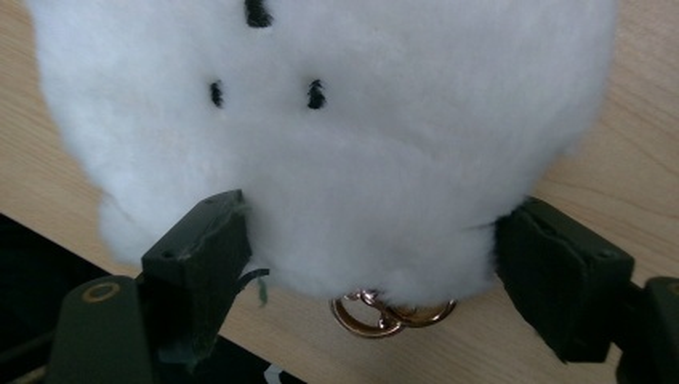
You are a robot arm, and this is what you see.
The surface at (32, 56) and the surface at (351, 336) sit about 15.6 centimeters from each other.
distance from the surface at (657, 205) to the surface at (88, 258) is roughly 20.2 centimeters
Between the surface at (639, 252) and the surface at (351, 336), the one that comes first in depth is the surface at (639, 252).
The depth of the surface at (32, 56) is 12.7 centimeters.
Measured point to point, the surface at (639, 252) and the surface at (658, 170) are 2.5 centimeters apart.
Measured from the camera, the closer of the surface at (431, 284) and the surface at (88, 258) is the surface at (431, 284).
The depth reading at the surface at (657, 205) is 9.8 centimeters.
